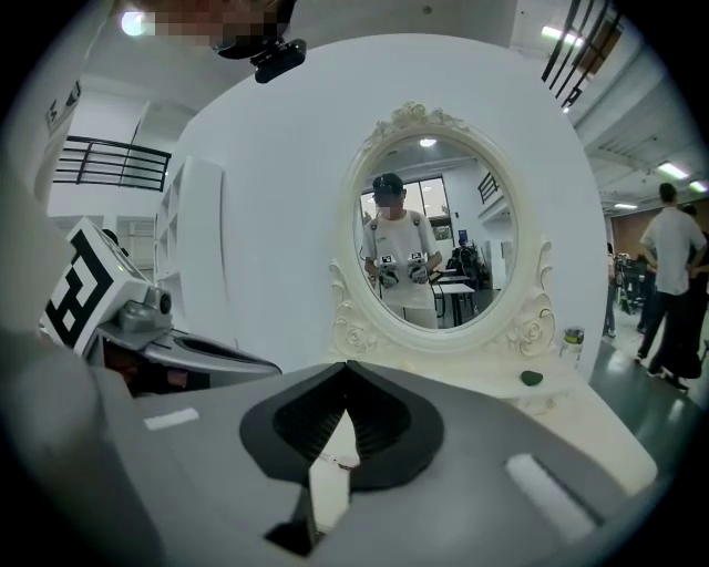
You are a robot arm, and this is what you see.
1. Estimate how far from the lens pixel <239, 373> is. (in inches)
3.7 in
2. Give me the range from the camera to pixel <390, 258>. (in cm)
47.1 cm
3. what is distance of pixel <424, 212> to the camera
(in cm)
42.8 cm
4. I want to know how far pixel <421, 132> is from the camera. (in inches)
14.4 in
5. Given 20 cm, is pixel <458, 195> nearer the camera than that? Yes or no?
no
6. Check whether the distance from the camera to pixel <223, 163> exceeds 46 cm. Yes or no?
yes
